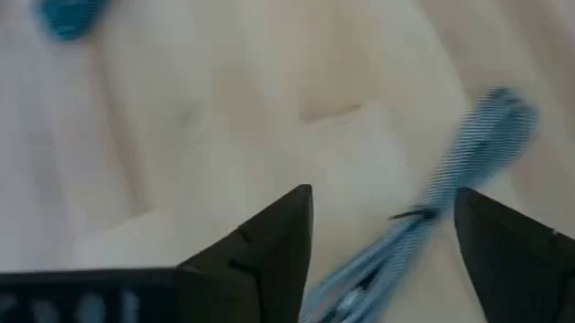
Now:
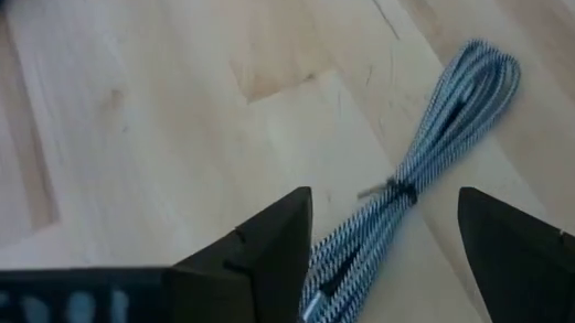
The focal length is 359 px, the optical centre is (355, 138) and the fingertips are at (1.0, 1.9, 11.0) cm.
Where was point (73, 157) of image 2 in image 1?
[158, 159]
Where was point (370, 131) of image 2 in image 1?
[402, 161]
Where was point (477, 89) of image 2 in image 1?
[497, 133]
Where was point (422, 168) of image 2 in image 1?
[442, 197]
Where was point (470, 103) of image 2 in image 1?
[490, 144]
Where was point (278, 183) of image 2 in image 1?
[324, 201]
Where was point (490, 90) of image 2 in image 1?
[508, 134]
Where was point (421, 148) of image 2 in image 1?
[442, 179]
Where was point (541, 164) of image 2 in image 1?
[543, 201]
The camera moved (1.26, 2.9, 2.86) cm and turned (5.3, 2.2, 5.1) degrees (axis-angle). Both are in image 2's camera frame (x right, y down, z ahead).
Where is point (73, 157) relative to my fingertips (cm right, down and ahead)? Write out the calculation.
Same point in image 1: (158, 159)
Lens distortion: small
Without the rotation = (158, 159) rotated by (-5.3, -2.2, -5.1) degrees = (141, 212)
Shift in x = 141 - 73 = 68 px
Pixels from centre = 141 - 355 = -214 px
Depth = (focal length × move right - pixels from centre × move ahead) / shift = (359 × 1.26 - (-214) × 2.86) / 68 = (452.34 - (-612.04)) / 68 = 1064.38 / 68 = 15.7 cm
Right of the camera = (x - centre x) × depth / focal length = (73 - 355) × 15.7 / 359 = -12.3 cm
Down from the camera = (y - centre y) × depth / focal length = (157 - 138) × 15.7 / 359 = 0.8 cm
From the fingertips = (right, down, depth) - fingertips = (-12.3, 0.8, 15.7) - (1.0, 1.9, 11.0) = (-13.3, -1.1, 4.7) cm
Between the fingers? no
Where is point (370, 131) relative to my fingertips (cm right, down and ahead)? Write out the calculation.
Same point in image 1: (402, 161)
Lens distortion: small
Without the rotation = (402, 161) rotated by (-5.3, -2.2, -5.1) degrees = (392, 191)
Shift in y = 191 - 131 = 60 px
Pixels from centre = 191 - 138 = 53 px
Depth = (focal length × move down - pixels from centre × move ahead) / shift = (359 × 2.9 - 53 × 2.86) / 60 = (1041.1 - 151.58) / 60 = 889.52 / 60 = 14.8 cm
Right of the camera = (x - centre x) × depth / focal length = (370 - 355) × 14.8 / 359 = 0.6 cm
Down from the camera = (y - centre y) × depth / focal length = (131 - 138) × 14.8 / 359 = -0.3 cm
From the fingertips = (right, down, depth) - fingertips = (0.6, -0.3, 14.8) - (1.0, 1.9, 11.0) = (-0.4, -2.2, 3.8) cm
Between the fingers? no
